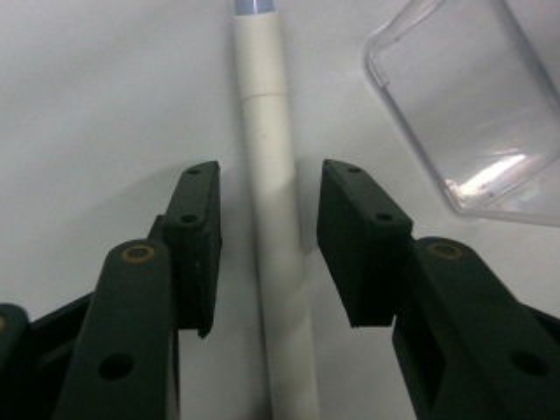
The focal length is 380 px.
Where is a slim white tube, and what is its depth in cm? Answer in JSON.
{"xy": [259, 49], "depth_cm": 9.7}
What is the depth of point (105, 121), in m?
0.107
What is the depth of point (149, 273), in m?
0.061
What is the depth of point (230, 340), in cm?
10.9
